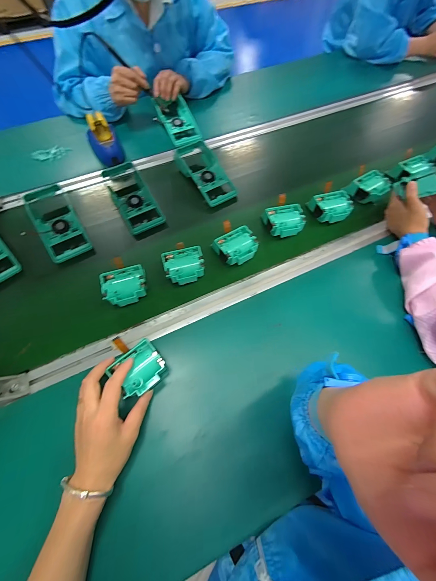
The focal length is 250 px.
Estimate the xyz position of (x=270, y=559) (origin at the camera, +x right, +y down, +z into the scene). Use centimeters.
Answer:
(5.1, 25.9, 24.3)

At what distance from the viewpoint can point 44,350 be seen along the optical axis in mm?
458

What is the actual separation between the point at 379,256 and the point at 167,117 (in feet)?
2.196

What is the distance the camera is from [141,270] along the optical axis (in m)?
0.472

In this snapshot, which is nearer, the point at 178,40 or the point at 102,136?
the point at 102,136

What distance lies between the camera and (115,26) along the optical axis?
0.695 metres

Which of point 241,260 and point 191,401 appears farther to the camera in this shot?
point 241,260

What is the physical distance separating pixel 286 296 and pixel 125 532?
1.385 feet

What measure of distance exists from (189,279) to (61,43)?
807mm

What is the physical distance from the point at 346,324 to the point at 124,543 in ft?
1.532

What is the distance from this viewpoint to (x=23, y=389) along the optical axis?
0.399 m

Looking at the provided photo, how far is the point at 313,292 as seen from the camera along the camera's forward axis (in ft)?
1.633

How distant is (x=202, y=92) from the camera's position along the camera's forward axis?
796mm

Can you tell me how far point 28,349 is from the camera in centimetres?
44.5

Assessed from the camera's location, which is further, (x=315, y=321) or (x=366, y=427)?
(x=315, y=321)

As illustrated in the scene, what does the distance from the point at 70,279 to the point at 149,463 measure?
0.375 meters

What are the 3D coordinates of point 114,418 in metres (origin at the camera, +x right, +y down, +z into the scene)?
(-0.136, 0.169, 0.333)

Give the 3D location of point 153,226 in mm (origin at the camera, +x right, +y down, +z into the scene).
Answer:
(-145, -143, 566)

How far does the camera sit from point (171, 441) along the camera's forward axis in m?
0.381

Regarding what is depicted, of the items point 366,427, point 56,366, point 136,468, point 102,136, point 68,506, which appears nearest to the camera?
point 366,427

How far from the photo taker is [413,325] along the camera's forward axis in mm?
447

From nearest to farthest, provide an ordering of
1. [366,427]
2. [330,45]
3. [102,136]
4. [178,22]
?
[366,427], [102,136], [178,22], [330,45]

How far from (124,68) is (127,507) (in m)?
0.879
